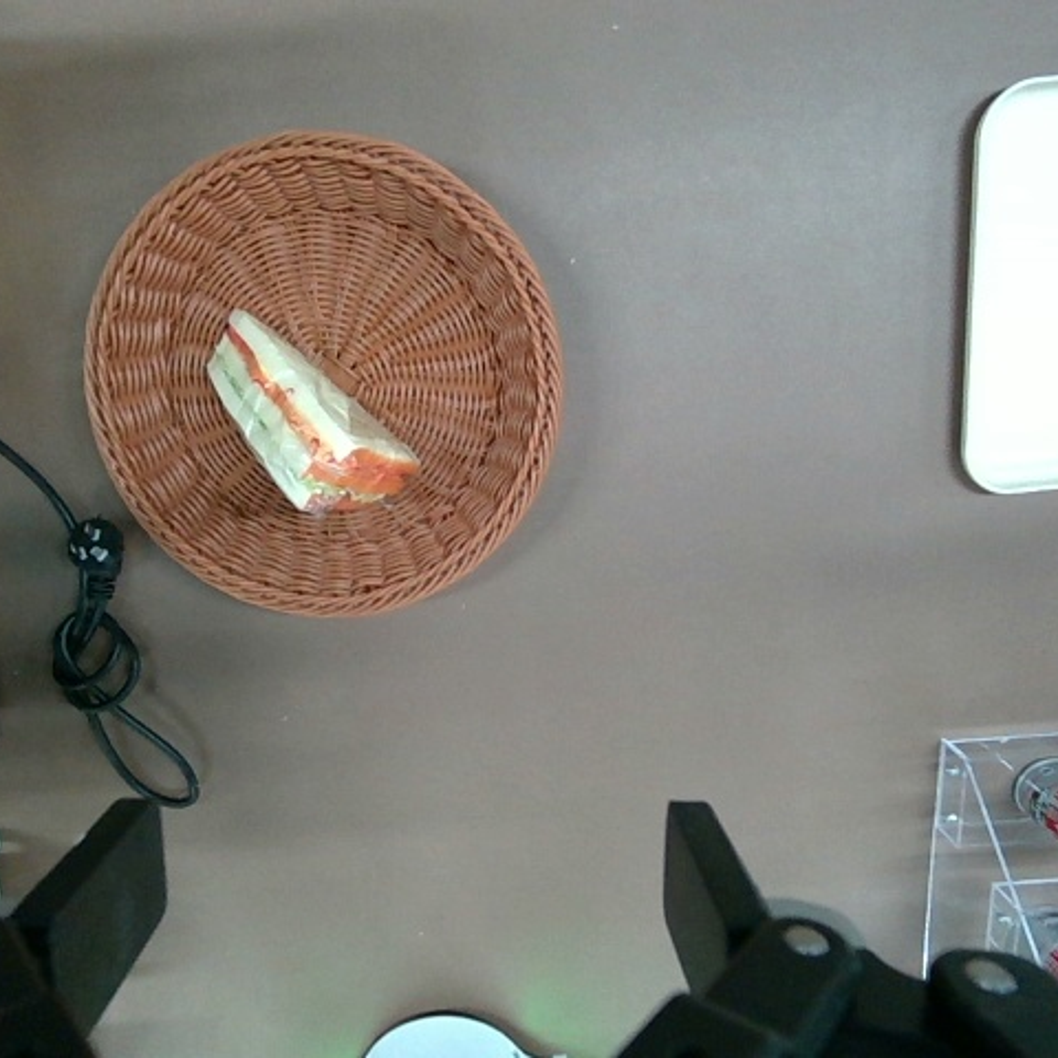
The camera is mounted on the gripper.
**Question:** Hey, quick one: is the basket at (433, 265) or the sandwich at (307, 415) the smaller object in real life?
**Answer:** sandwich

**Question:** Which horizontal direction must the sandwich at (307, 415) itself travel to be centred in the picture?
**Answer:** right

**Question:** what move in the camera's directions, left/right, up/down and forward/back, gets the basket at (433, 265) to where the sandwich at (307, 415) is? (Unit: centimetres) Count left and up and forward as positive.
**Answer:** [6.6, -10.5, -6.7]

